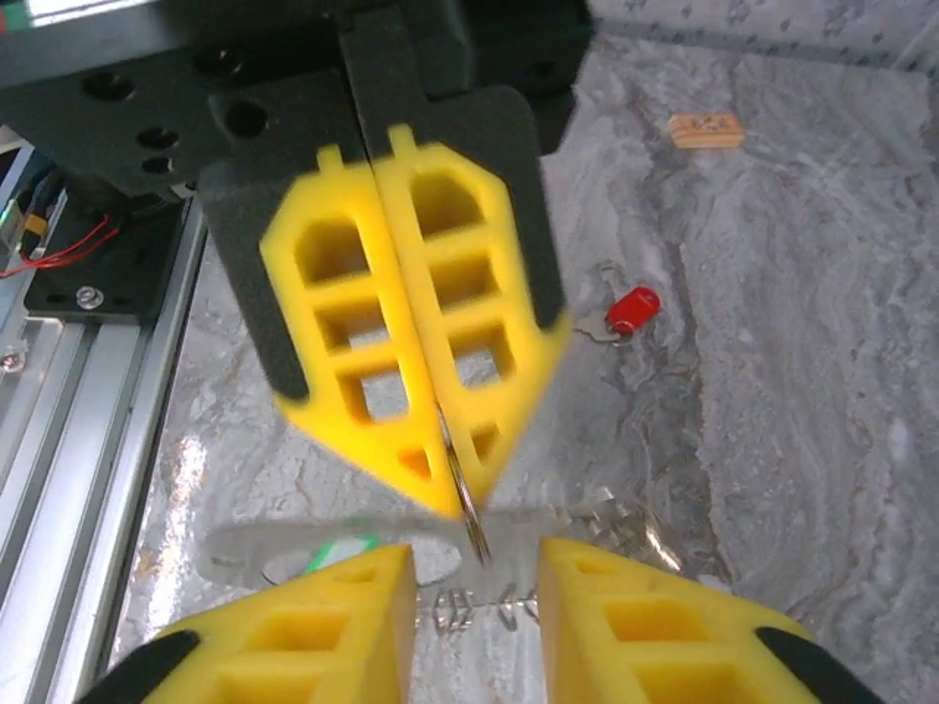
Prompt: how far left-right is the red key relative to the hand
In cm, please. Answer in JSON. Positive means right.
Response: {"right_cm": 11.4}

